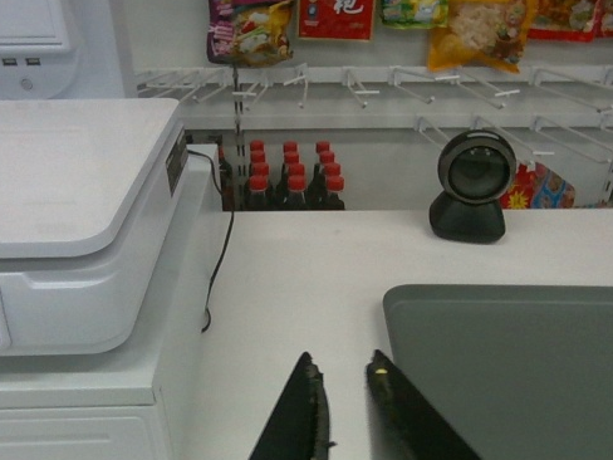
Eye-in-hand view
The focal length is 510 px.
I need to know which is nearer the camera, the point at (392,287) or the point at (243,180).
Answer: The point at (392,287)
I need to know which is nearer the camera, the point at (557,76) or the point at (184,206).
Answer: The point at (184,206)
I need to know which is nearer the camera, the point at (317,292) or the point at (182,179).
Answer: The point at (182,179)
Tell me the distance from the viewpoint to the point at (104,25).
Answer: 54.2 cm
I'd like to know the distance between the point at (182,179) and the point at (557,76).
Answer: 92.3 cm
